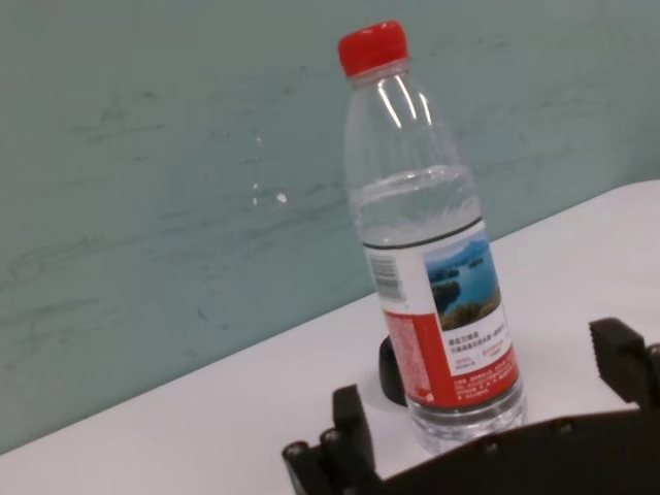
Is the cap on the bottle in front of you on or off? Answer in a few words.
The cap is on.

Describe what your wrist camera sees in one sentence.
A clear plastic water bottle with a red cap and a red and white label stands on a white surface in front of a scuffed pale green wall, with black gripper fingers at the bottom of the view.

Looking at this photo, would you say the point located at (387, 365) is nearer to the camera than the spot at (405, 255)?
no

Is the bottle located at (433, 268) out past 61 centimetres from the camera?
no

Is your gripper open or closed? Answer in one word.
Open

